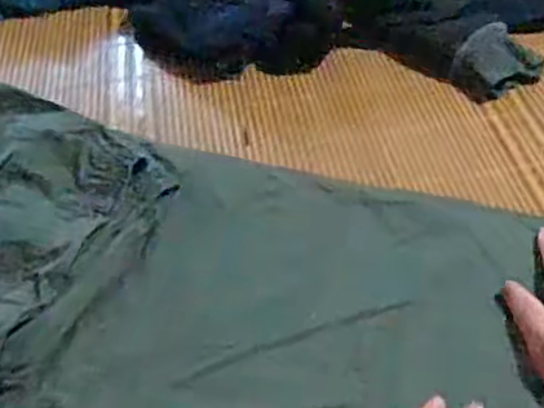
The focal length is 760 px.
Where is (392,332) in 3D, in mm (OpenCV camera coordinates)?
(87, 91, 557)

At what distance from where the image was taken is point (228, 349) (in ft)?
1.787

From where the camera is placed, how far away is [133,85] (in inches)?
30.61

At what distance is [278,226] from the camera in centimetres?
60.5

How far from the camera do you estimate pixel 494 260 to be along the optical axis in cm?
58.6

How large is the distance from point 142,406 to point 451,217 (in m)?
0.271

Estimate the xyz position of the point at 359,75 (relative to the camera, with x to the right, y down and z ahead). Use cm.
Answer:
(9.1, -13.3, 77.4)

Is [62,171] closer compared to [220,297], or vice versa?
[220,297]

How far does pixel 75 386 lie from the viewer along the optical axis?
0.527 meters

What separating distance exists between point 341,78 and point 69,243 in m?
0.322

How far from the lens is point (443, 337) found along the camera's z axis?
0.551 m

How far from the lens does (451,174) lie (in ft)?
2.229

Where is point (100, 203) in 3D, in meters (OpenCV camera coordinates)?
(-0.132, -0.002, 0.618)

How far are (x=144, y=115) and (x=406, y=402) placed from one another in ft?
1.227

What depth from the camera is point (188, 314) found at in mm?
563

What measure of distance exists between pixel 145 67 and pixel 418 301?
0.394 metres

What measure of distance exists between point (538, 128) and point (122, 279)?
39.9 centimetres

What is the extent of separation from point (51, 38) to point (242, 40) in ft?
0.714

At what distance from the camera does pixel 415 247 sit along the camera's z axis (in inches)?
23.43
